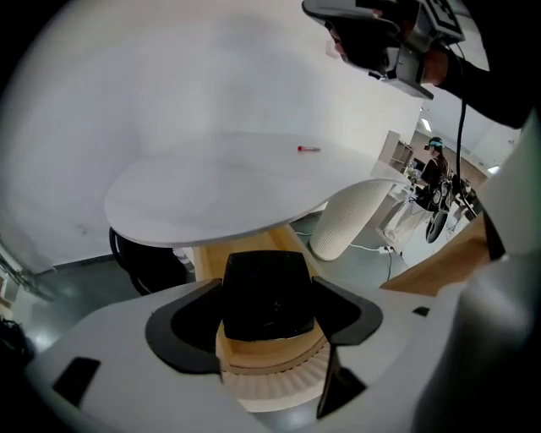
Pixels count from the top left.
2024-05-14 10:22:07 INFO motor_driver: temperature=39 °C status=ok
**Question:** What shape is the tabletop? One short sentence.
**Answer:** The tabletop has a rounded, curving outline.

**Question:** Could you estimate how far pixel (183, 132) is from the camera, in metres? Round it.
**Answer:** 0.44 metres

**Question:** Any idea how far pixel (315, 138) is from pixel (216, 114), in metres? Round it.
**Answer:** 0.59 metres

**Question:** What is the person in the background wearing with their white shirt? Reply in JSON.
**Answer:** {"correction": "The person's top is dark, not white."}

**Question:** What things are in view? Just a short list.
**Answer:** White table, small red item, black chair, person, gripper

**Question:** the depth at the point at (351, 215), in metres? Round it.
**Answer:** 0.62 metres

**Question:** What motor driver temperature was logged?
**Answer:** 39 °C

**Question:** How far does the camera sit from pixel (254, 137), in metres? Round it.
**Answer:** 0.48 metres

